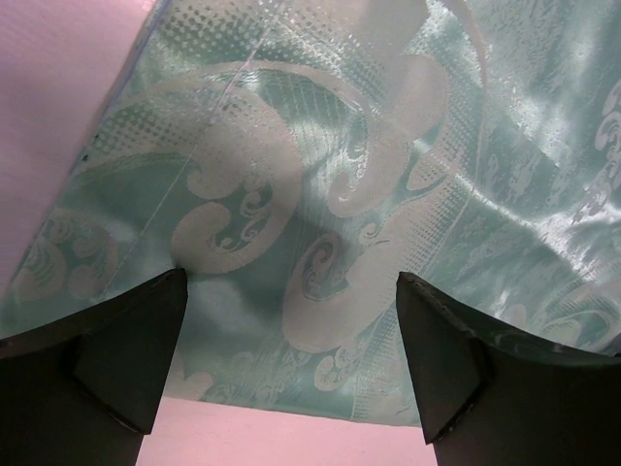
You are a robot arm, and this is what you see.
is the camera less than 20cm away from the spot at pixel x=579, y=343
no
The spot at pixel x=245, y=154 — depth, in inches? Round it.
approx. 5in
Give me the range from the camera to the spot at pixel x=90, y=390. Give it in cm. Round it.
approx. 8cm
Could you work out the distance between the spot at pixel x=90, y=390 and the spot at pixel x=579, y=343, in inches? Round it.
approx. 16in
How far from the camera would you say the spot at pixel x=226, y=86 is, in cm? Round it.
approx. 13cm
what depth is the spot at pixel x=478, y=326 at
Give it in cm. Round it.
approx. 9cm
